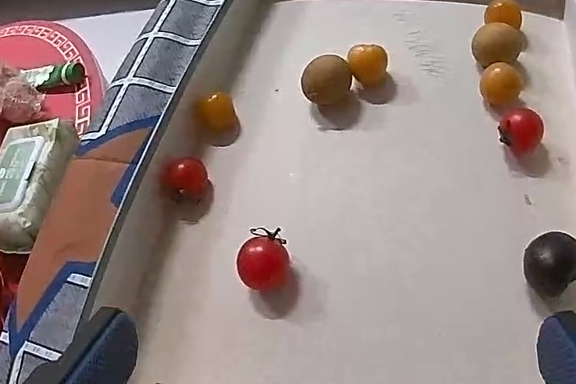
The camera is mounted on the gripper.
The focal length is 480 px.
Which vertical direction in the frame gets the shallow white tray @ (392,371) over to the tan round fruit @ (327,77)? Up.
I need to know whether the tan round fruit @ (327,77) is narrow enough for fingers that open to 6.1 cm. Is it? Yep.
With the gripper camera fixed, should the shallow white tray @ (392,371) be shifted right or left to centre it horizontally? Left.
